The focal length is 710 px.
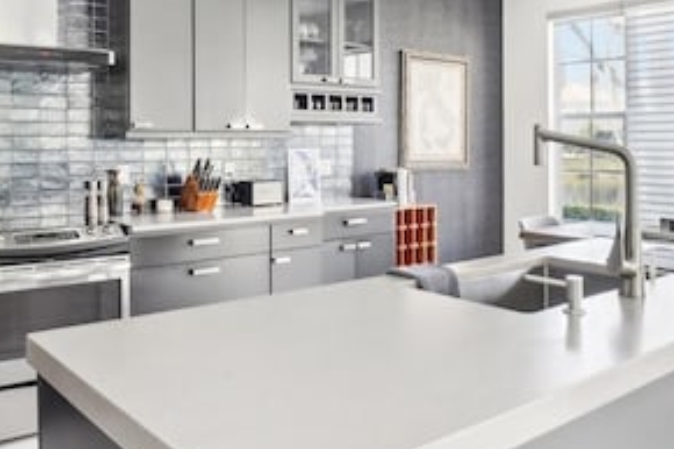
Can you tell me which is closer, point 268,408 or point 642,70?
point 268,408

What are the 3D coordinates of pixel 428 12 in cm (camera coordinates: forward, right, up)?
(536, 70, 163)

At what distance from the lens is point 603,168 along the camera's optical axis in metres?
5.55

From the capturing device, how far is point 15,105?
3.44 metres

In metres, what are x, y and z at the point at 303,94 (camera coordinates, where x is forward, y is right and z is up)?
(4.29, -0.21, 0.81)

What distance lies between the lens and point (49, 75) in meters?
3.56

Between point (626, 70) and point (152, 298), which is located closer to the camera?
point (152, 298)

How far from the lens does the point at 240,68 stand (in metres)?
3.93

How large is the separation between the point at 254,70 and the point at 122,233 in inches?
50.9

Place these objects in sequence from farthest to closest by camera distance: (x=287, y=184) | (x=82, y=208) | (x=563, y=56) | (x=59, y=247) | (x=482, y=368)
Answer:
(x=563, y=56), (x=287, y=184), (x=82, y=208), (x=59, y=247), (x=482, y=368)

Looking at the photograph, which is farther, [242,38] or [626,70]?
[626,70]

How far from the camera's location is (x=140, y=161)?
3.94 metres

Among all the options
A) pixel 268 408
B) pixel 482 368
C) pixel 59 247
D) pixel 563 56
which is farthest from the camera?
pixel 563 56

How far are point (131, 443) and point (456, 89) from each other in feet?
16.4

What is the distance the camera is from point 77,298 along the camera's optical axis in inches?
124

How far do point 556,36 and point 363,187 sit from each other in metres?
2.12

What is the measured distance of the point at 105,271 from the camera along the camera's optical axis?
10.5ft

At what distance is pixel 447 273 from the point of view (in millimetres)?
1848

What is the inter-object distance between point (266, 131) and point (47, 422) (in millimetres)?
2884

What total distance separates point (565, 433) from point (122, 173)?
10.1 feet

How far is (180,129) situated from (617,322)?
9.01 feet

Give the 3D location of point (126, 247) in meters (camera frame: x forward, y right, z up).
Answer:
(3.27, -0.99, -0.10)

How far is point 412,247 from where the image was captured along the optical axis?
483 centimetres
